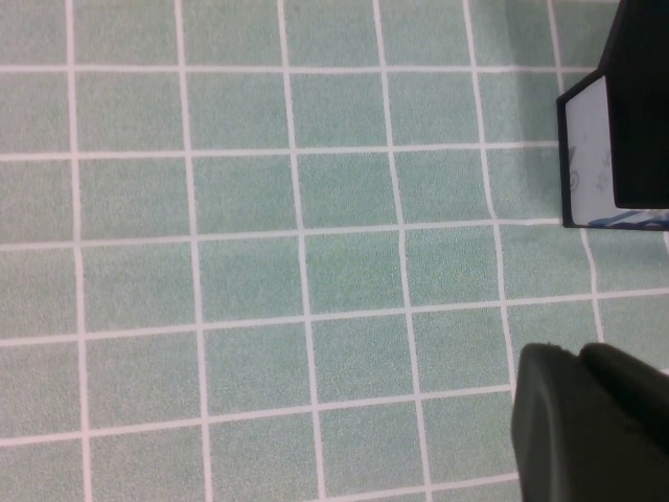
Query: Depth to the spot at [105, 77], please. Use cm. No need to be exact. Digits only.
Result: 28
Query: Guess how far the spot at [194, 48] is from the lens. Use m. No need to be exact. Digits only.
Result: 0.29
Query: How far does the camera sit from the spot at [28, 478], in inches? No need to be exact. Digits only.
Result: 10
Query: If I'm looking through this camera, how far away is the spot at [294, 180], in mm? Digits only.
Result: 283
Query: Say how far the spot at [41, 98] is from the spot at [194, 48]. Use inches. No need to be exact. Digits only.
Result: 3
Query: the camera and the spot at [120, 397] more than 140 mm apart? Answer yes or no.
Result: yes
